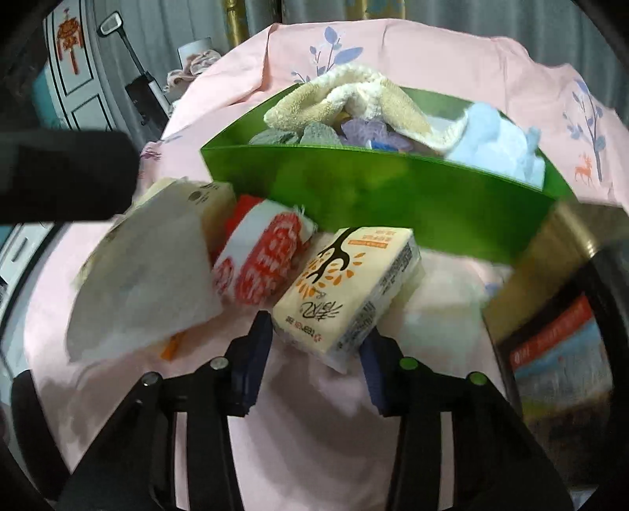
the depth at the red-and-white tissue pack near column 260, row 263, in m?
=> approximately 0.127 m
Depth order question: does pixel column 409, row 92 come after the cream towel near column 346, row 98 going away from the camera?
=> yes
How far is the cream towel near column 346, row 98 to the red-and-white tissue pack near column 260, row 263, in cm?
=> approximately 15.5 cm
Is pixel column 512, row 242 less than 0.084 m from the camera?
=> no
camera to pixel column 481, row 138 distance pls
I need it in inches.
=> approximately 5.2 in
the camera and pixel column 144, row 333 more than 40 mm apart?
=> yes
